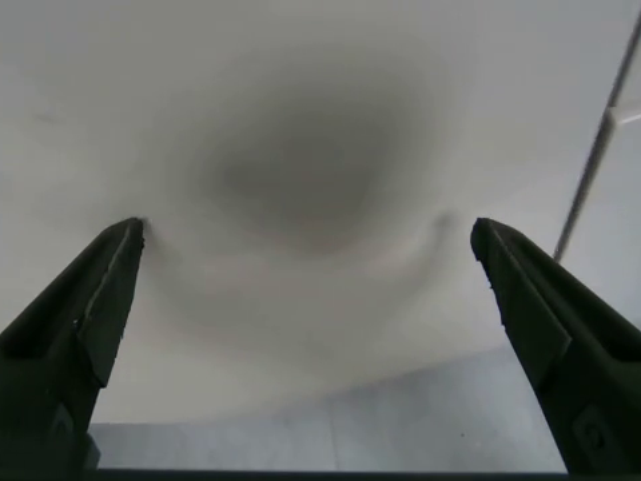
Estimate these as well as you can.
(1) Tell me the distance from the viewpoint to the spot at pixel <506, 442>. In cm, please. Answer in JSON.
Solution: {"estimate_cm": 58.3}
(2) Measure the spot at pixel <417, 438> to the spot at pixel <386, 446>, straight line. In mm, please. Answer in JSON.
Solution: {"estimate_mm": 44}
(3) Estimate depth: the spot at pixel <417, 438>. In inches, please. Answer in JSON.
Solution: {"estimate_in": 24.2}
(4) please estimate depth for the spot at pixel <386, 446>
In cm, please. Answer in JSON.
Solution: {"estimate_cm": 62.4}
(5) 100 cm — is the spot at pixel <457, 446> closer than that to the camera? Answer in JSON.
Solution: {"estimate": true}
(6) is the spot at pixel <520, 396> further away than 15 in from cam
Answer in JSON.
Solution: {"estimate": true}
